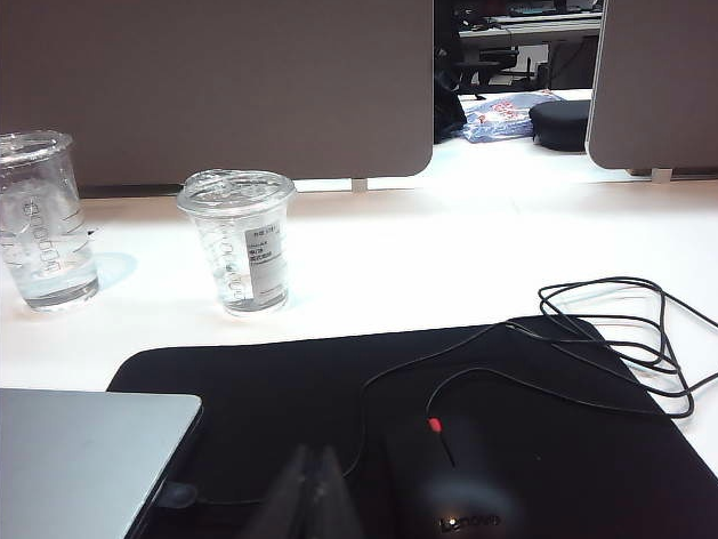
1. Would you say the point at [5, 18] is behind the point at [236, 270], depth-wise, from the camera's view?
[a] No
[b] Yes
[b] Yes
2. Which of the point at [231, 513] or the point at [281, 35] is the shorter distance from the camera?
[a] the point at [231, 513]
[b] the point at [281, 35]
[a] the point at [231, 513]
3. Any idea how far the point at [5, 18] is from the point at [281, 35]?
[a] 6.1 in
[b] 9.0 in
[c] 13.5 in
[c] 13.5 in
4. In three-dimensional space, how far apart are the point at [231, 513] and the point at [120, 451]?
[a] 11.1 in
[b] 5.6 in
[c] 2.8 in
[c] 2.8 in
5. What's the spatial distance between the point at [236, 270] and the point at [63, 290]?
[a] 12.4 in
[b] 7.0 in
[b] 7.0 in
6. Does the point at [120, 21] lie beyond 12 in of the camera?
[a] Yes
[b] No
[a] Yes
